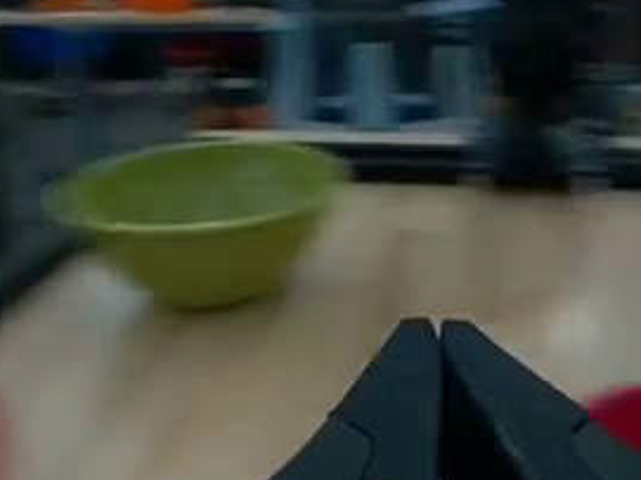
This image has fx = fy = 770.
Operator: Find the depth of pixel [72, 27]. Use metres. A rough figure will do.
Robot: 3.12 m
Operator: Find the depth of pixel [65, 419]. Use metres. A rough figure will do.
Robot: 0.43 m
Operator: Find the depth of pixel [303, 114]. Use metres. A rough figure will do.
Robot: 2.29 m
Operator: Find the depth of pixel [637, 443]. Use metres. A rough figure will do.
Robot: 0.33 m
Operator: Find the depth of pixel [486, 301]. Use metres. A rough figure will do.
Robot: 0.52 m
